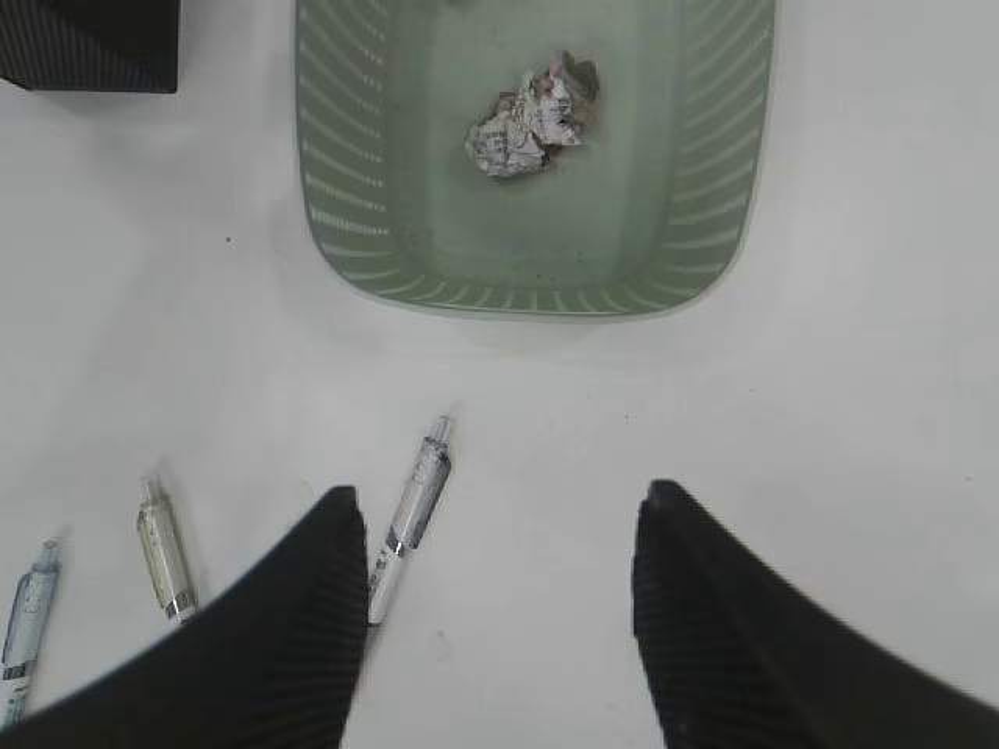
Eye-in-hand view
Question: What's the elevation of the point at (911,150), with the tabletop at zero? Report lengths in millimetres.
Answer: 0 millimetres

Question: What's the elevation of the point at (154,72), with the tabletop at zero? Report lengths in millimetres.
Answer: 22 millimetres

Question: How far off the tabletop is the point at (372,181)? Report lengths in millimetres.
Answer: 24 millimetres

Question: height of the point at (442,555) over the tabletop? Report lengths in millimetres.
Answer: 0 millimetres

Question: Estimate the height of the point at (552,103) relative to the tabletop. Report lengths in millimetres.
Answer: 26 millimetres

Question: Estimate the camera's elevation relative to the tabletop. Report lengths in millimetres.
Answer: 341 millimetres

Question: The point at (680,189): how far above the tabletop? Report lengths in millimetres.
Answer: 21 millimetres

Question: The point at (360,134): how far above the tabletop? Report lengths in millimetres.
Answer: 34 millimetres

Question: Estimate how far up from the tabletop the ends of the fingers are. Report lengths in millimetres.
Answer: 220 millimetres

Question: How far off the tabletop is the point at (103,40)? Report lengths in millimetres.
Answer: 61 millimetres

